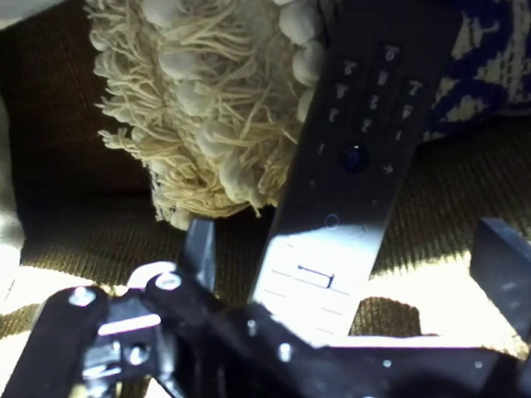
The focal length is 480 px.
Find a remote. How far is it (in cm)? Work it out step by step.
Pixel: (396, 29)
Endpoints: (297, 146), (401, 181)
Size in pixels = sqrt((401 - 297)^2 + (181 - 146)^2) = 110 px
Physical size: about 4.2 cm
Distance = focal length * physical size / size in pixels = 480 * 4.2 / 110 = 18.3 cm
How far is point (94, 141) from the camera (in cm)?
34.4
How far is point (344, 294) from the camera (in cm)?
19.7
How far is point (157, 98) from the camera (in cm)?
22.6
